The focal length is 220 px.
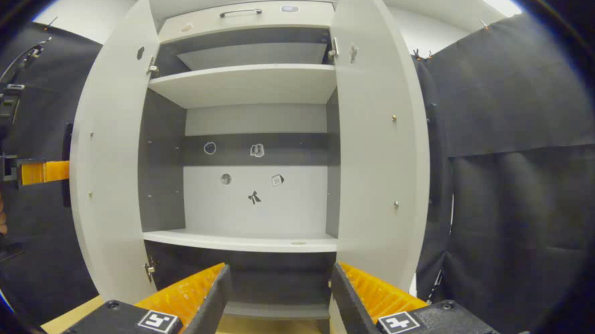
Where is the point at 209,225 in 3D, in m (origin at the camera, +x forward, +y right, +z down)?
(0.691, -0.310, 0.234)

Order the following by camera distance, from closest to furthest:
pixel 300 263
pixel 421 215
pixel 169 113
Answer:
pixel 421 215 → pixel 169 113 → pixel 300 263

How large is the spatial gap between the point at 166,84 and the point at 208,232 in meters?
0.544

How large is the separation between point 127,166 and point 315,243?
0.484m

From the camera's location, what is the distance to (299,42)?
524 mm

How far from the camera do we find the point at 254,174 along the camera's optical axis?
2.309ft

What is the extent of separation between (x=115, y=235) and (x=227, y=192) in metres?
0.419

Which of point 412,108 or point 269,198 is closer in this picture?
point 412,108

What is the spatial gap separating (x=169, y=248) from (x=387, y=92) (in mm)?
689

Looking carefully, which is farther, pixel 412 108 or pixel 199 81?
pixel 199 81

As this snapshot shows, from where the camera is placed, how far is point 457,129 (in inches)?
34.26

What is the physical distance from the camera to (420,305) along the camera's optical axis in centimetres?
7.3

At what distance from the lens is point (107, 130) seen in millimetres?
309

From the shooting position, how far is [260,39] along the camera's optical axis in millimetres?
498

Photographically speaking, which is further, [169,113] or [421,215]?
[169,113]

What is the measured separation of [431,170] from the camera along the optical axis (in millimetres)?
944

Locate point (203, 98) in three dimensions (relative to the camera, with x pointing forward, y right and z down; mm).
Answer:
(583, -282, -245)

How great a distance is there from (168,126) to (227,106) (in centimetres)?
21.7

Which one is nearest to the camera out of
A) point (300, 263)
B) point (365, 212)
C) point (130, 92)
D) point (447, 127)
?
point (365, 212)

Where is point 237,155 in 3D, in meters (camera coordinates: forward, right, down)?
(0.700, -0.200, -0.047)

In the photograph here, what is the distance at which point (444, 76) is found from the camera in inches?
35.21

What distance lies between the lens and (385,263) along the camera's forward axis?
0.201 metres

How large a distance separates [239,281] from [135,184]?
0.481 meters
